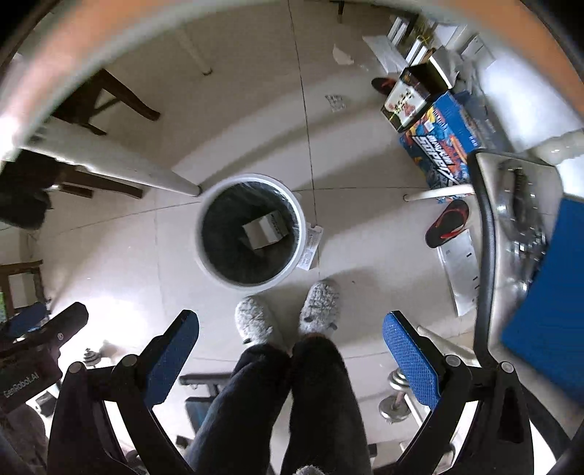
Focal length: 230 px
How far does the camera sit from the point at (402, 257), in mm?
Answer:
704 mm
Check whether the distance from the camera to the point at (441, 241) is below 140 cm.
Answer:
Yes
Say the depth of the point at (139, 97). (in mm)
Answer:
731 mm
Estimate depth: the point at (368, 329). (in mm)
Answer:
719 mm
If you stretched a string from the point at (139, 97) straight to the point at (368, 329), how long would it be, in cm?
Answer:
144.5 cm
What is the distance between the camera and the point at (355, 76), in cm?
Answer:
68.0 cm
